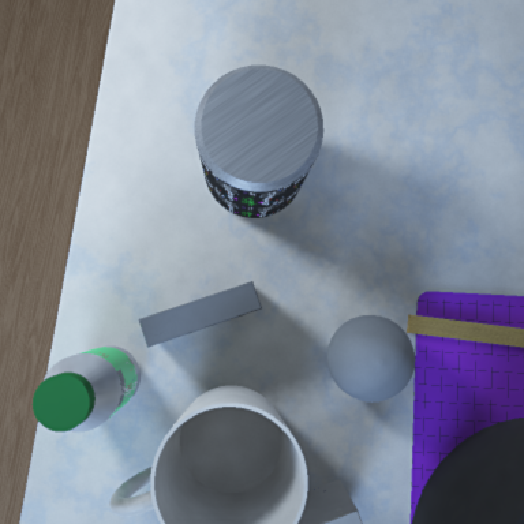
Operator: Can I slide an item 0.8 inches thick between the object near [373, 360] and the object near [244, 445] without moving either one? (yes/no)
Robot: yes
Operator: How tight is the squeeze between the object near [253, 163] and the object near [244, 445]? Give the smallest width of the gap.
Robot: 4.6 inches
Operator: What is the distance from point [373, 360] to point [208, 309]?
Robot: 4.3 inches
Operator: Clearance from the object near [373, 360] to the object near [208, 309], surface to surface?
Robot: 2.1 inches
